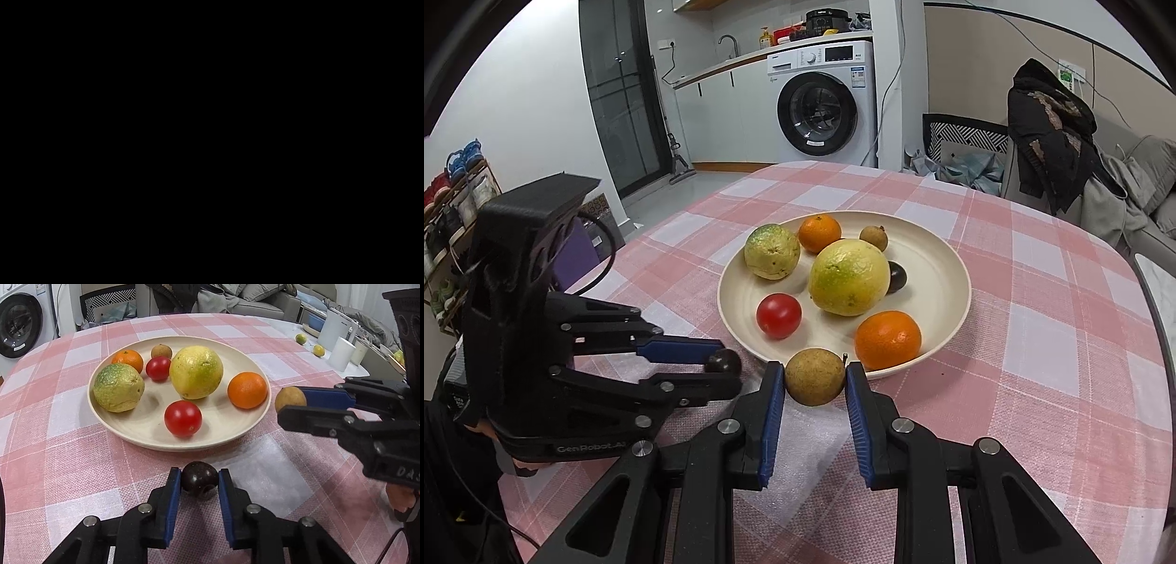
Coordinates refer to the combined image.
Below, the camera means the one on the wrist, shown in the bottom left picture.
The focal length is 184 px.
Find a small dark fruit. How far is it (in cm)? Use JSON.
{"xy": [199, 480], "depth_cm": 11.5}
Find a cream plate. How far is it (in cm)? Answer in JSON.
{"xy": [229, 426], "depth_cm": 17.4}
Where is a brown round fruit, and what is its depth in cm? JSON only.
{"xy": [289, 398], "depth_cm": 11.8}
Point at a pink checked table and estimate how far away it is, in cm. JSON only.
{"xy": [55, 466], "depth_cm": 12.5}
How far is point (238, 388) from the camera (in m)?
0.174
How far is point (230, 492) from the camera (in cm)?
9.3
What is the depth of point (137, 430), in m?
0.158
